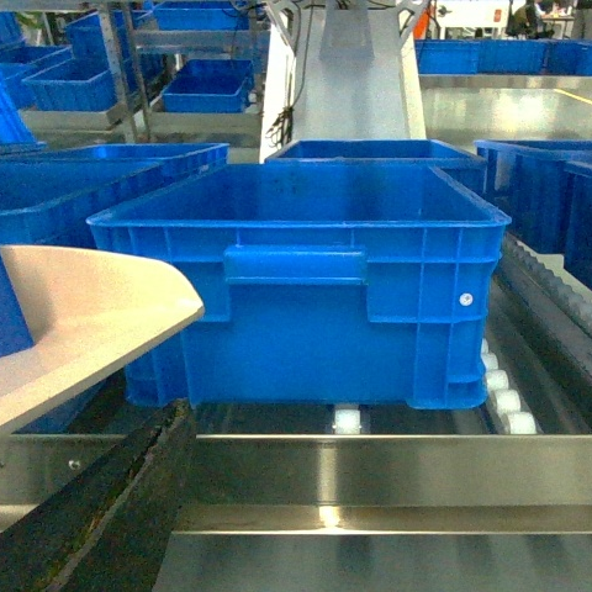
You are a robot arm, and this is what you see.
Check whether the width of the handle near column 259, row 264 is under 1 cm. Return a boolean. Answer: false
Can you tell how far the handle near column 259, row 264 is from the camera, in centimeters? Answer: 36
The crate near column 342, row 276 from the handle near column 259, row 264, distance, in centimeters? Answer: 6
